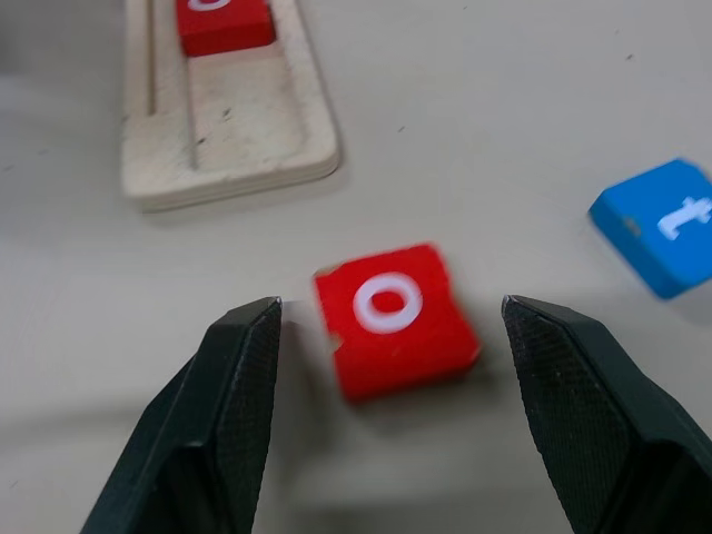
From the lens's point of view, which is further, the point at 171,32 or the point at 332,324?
the point at 171,32

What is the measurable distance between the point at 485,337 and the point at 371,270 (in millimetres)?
31

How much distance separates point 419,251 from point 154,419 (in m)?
0.067

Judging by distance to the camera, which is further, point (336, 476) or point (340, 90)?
point (340, 90)

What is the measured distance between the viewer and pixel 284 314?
0.106 meters

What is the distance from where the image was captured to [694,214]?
0.352ft

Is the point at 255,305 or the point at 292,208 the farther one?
the point at 292,208

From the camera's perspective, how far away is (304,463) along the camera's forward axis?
0.088 metres

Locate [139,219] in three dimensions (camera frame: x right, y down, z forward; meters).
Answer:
(-0.058, -0.013, 0.120)

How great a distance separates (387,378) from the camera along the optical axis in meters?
0.089

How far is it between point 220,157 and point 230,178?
0.014 m

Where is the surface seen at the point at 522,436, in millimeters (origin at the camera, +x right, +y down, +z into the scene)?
(35, 34, 88)

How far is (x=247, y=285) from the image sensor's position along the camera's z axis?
0.110 m

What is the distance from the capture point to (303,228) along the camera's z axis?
118 millimetres

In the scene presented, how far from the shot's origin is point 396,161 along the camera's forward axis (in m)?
0.129

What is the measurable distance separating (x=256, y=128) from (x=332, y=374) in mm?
81

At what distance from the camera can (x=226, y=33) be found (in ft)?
0.482

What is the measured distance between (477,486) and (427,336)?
0.030m

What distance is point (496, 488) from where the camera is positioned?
0.083 metres

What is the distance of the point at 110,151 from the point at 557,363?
5.26 inches

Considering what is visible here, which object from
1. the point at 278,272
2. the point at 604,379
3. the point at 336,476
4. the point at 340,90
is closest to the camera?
the point at 604,379

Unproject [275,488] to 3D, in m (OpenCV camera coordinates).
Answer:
(-0.015, 0.043, 0.085)

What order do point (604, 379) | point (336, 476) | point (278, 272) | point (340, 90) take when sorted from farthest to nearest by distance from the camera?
point (340, 90) → point (278, 272) → point (336, 476) → point (604, 379)
